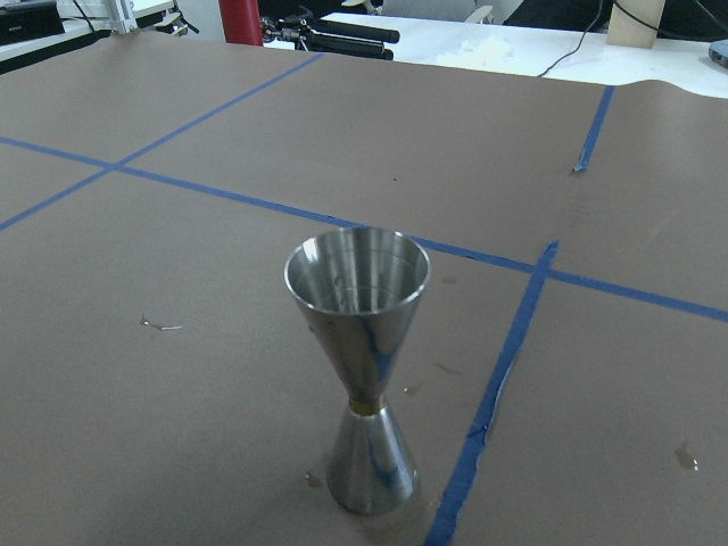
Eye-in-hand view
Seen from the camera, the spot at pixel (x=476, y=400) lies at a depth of 27cm.
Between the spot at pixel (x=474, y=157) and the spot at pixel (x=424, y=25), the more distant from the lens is the spot at pixel (x=424, y=25).
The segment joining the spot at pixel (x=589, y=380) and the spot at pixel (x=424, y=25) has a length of 124cm.
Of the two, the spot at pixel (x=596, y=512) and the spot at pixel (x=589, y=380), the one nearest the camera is the spot at pixel (x=596, y=512).
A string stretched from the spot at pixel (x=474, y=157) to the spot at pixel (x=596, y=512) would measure 35cm.
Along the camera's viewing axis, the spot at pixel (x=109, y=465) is 25cm out.
